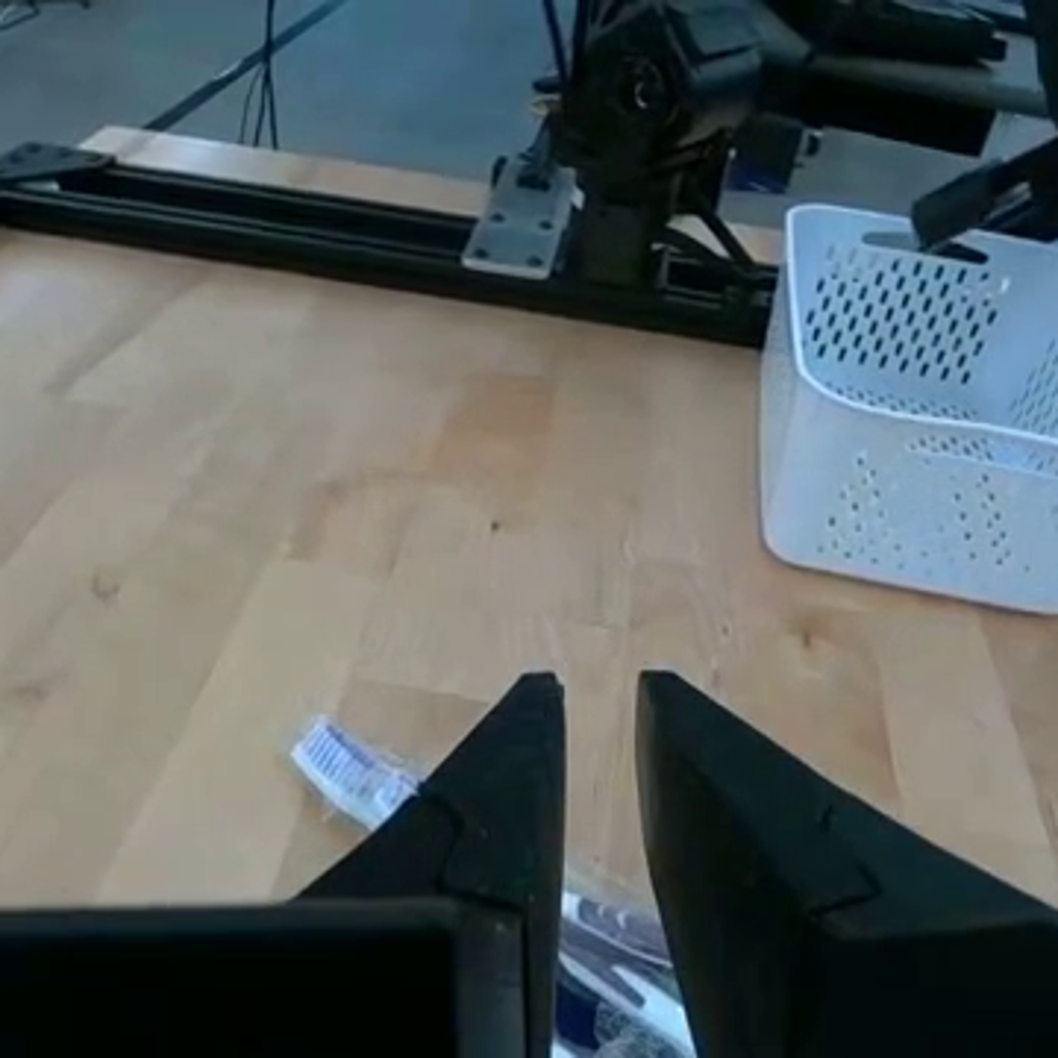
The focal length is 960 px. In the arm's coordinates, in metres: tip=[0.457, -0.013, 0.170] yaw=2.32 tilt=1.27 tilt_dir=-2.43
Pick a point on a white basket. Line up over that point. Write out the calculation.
White basket: at (983, 439)
Where the gripper would land: below the image
Gap right in the image ≈ 0.165 m
Gap up in the image ≈ 0.205 m
Image right, in the arm's axes = (cos(yaw), sin(yaw)) = (cos(2.32), sin(2.32)) = (-0.681, 0.732)
Image up, in the arm's axes = (-sin(yaw), cos(yaw)) = (-0.732, -0.681)
Move = gap right * image right + gap up * image up = 0.165 * (-0.681, 0.732) + 0.205 * (-0.732, -0.681) = (-0.262, -0.019) m
Target = tip + move = (0.457, -0.013) + (-0.262, -0.019) = (0.195, -0.032) m
Distance to move = sqrt((-0.262)^2 + (-0.019)^2) = 0.263 m
Lined up before the move (within 0.02 m)? 0.263 >= 0.02, so no
